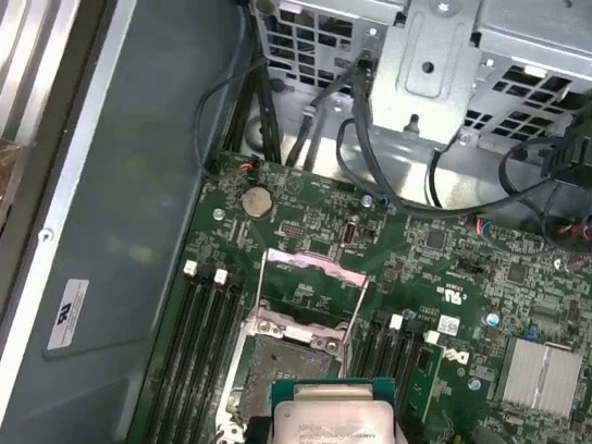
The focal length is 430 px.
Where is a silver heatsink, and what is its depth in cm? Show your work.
Pixel: (538, 380)
Edges: (503, 368), (576, 386)
Apparent size = sqrt((576 - 503)^2 + (386 - 368)^2) = 75 px
Actual size: about 4.7 cm
Distance = focal length * actual size / apparent size = 430 * 4.7 / 75 = 26.9 cm
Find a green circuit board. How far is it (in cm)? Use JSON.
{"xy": [436, 276], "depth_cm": 28.8}
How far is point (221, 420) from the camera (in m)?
0.282
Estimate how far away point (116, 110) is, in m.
0.160
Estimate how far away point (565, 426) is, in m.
0.279
